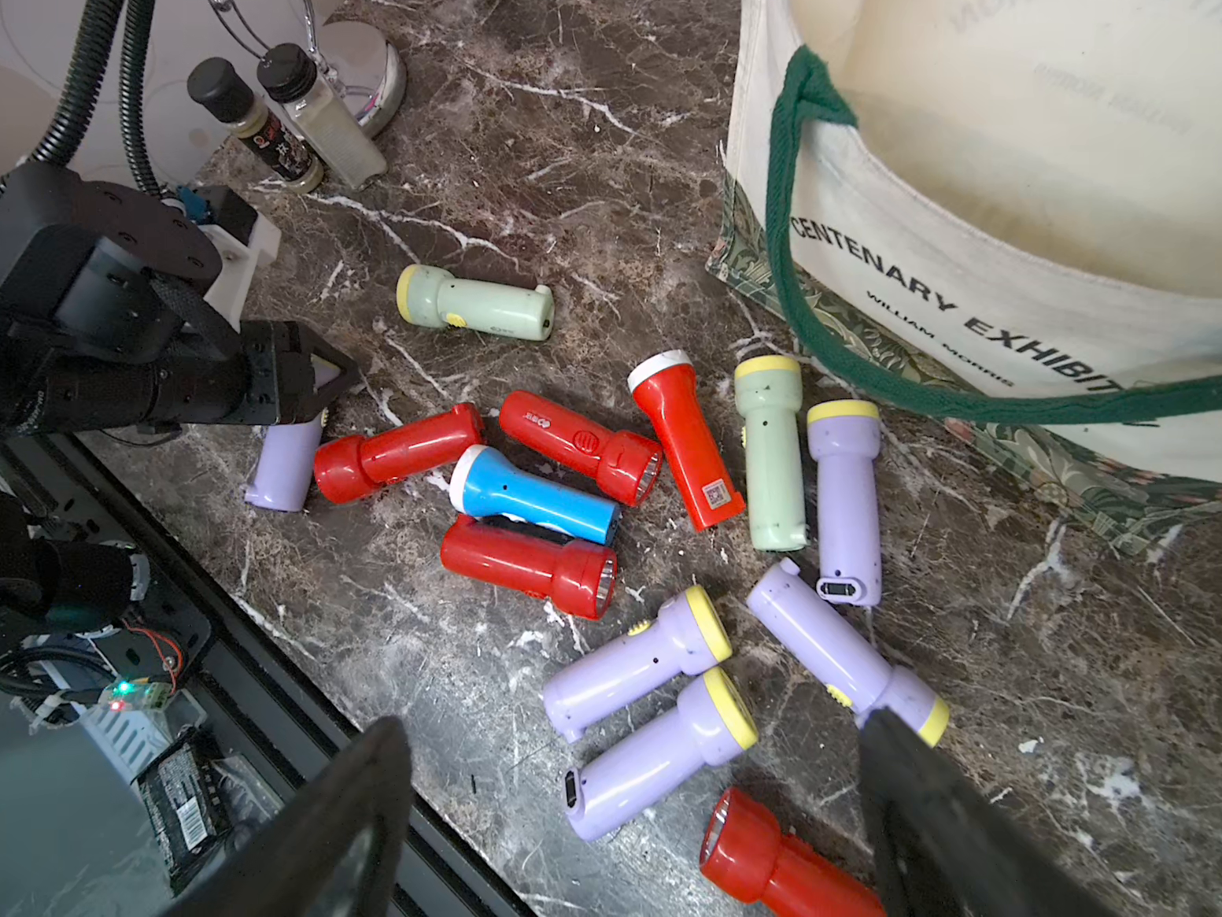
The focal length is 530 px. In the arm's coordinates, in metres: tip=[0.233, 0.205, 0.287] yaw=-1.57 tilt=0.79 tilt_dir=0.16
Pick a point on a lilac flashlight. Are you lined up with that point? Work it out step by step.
Lilac flashlight: pixel (674, 646)
Where the gripper would land if it went straight down: (694, 661)
Offset right in the image ~ -0.011 m
Offset up in the image ~ 0.008 m
Image right, in the arm's axes = (cos(yaw), sin(yaw)) = (cos(-1.57), sin(-1.57)) = (0.001, -1.000)
Image up, in the arm's axes = (-sin(yaw), cos(yaw)) = (1.000, 0.001)
Move = offset right * image right + offset up * image up = -0.011 * (0.001, -1.000) + 0.008 * (1.000, 0.001) = (0.008, 0.011) m
Goal = tip + move = (0.233, 0.205) + (0.008, 0.011) = (0.241, 0.216) m
Distance to move = sqrt(0.008**2 + 0.011**2) = 0.014 m
Lined up (within 0.02 m)? 0.014 < 0.02, so yes
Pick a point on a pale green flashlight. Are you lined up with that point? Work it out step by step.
Pale green flashlight: pixel (439, 301)
Where the gripper would land if it went straight down: (694, 661)
Offset right in the image ~ -0.194 m
Offset up in the image ~ 0.244 m
Image right, in the arm's axes = (cos(yaw), sin(yaw)) = (cos(-1.57), sin(-1.57)) = (0.001, -1.000)
Image up, in the arm's axes = (-sin(yaw), cos(yaw)) = (1.000, 0.001)
Move = offset right * image right + offset up * image up = -0.194 * (0.001, -1.000) + 0.244 * (1.000, 0.001) = (0.244, 0.194) m
Goal = tip + move = (0.233, 0.205) + (0.244, 0.194) = (0.477, 0.399) m
Distance to move = sqrt(0.244**2 + 0.194**2) = 0.312 m
Lined up (within 0.02 m)? 0.312 >= 0.02, so no
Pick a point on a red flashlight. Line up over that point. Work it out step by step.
Red flashlight: pixel (360, 462)
Where the gripper would land if it went straight down: (694, 661)
Offset right in the image ~ -0.243 m
Offset up in the image ~ 0.123 m
Image right, in the arm's axes = (cos(yaw), sin(yaw)) = (cos(-1.57), sin(-1.57)) = (0.001, -1.000)
Image up, in the arm's axes = (-sin(yaw), cos(yaw)) = (1.000, 0.001)
Move = offset right * image right + offset up * image up = -0.243 * (0.001, -1.000) + 0.123 * (1.000, 0.001) = (0.123, 0.243) m
Goal = tip + move = (0.233, 0.205) + (0.123, 0.243) = (0.356, 0.448) m
Distance to move = sqrt(0.123**2 + 0.243**2) = 0.272 m
Lined up to begin with (within 0.02 m)? 0.272 >= 0.02, so no
